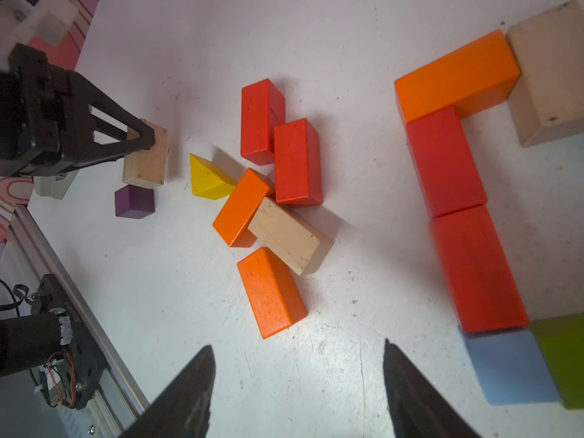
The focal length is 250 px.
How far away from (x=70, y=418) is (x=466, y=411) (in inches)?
18.01

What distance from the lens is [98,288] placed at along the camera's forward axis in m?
0.344

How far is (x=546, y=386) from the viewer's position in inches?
4.36

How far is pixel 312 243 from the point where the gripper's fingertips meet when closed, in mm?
89

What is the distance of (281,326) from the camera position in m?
0.181

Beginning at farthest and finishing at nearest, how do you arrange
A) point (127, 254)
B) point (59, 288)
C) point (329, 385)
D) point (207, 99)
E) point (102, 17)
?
point (102, 17), point (59, 288), point (127, 254), point (207, 99), point (329, 385)

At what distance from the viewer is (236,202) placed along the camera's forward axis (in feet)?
0.701

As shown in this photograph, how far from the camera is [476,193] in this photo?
13.2cm

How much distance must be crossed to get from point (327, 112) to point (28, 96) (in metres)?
0.215

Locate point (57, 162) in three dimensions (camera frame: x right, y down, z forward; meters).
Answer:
(-0.184, -0.041, 0.200)

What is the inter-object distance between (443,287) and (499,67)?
0.127 metres

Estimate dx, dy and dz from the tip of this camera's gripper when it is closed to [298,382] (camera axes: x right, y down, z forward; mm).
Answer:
(1, 73, 104)

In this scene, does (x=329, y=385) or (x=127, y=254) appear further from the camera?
(x=127, y=254)

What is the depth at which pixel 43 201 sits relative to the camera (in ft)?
1.473

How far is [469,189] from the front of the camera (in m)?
0.134

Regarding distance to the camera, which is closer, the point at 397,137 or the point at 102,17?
the point at 397,137

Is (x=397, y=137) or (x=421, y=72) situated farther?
(x=397, y=137)

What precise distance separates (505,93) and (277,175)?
157mm

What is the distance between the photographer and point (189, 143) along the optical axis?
29.2cm

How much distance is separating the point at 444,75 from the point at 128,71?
418 mm

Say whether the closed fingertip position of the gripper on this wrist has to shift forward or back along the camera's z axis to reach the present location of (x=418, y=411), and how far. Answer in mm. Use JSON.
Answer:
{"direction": "back", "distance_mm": 29}

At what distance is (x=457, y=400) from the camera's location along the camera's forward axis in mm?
151

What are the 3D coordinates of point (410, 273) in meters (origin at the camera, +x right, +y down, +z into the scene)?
(0.084, 0.036, 0.170)

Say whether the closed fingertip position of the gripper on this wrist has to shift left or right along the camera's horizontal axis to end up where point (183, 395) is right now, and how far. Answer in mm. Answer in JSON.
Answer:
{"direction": "left", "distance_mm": 36}

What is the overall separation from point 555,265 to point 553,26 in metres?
0.122

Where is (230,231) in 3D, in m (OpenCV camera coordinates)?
(-0.052, 0.010, 0.213)

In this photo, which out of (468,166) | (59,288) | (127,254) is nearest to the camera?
(468,166)
